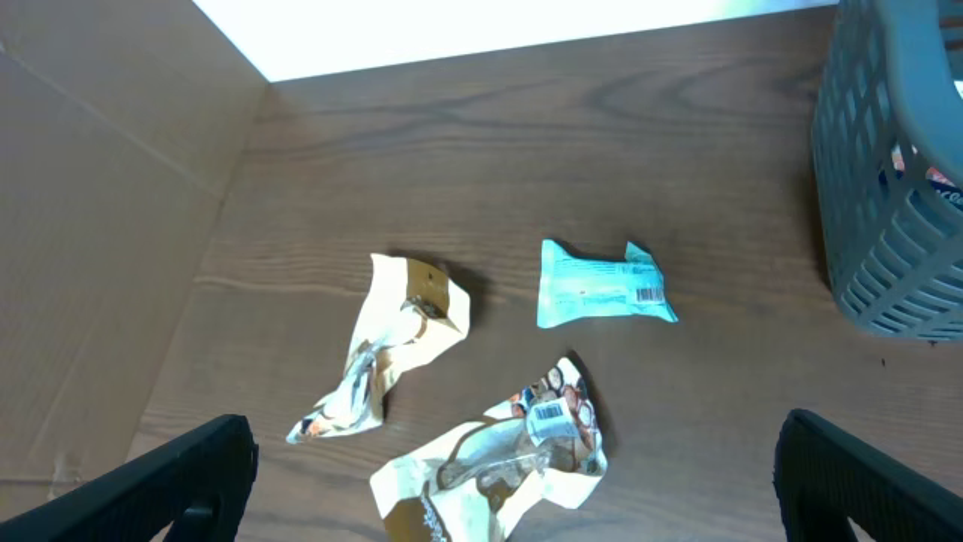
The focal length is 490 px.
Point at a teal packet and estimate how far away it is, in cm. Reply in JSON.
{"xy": [590, 288], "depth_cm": 44.2}
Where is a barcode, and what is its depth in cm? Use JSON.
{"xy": [650, 294], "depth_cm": 42.7}
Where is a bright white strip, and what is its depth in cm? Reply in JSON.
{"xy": [303, 38], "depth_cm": 69.5}
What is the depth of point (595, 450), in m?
0.401
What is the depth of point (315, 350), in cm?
55.9
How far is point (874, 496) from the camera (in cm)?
6.5
